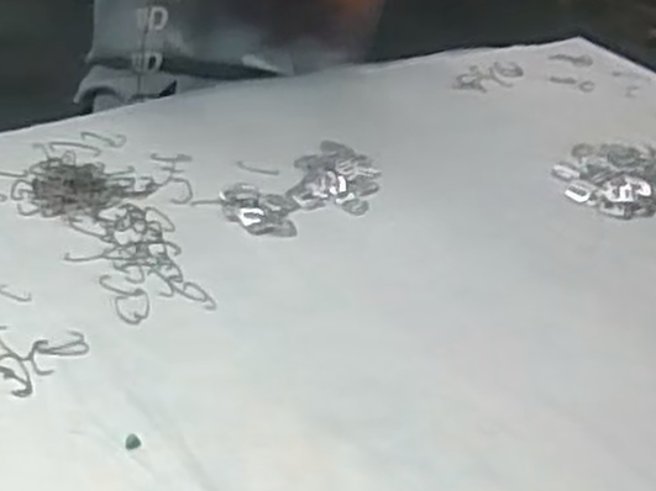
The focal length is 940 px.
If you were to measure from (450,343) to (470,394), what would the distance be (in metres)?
0.057

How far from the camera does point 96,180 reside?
0.850m

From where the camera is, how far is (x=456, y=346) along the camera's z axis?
2.475ft

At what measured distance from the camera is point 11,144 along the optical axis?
0.878m

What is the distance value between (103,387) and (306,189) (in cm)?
35.5

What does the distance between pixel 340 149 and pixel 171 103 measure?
0.200 meters

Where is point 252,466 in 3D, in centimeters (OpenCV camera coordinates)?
(-4.9, 14.1, 59.2)

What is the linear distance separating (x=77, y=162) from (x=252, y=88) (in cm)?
29.9

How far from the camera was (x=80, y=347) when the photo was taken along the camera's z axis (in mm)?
657

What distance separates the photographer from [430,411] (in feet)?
2.246

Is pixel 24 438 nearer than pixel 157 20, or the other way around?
pixel 24 438

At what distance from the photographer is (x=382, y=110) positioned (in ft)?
3.599

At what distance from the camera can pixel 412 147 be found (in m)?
1.034

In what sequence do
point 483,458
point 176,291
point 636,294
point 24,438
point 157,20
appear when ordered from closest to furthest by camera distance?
point 24,438 < point 483,458 < point 176,291 < point 636,294 < point 157,20

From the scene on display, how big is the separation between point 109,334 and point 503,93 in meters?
0.717

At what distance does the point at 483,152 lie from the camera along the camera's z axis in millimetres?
1050

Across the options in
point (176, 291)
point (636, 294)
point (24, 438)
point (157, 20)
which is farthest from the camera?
point (157, 20)

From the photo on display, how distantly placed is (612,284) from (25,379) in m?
0.539

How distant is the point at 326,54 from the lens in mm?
1215

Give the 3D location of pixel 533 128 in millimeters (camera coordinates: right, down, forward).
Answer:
(231, -134, 1135)

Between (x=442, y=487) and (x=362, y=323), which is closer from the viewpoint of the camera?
(x=442, y=487)

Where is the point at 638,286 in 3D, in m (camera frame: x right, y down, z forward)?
(0.277, 0.039, 0.902)

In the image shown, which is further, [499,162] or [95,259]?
[499,162]
